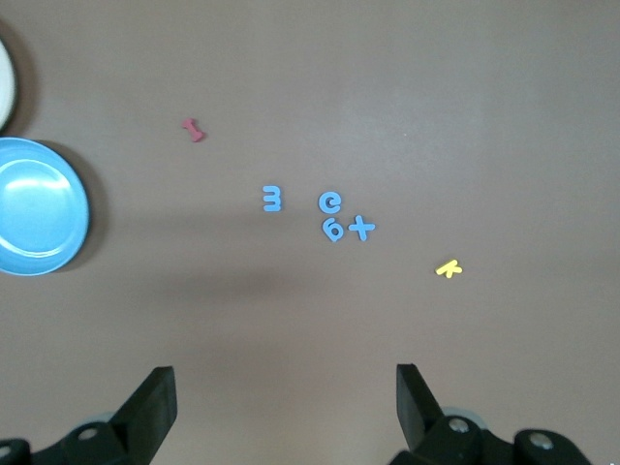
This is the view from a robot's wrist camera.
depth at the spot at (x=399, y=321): 23.3 inches.
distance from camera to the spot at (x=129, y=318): 23.3 inches.
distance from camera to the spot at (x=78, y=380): 24.0 inches.
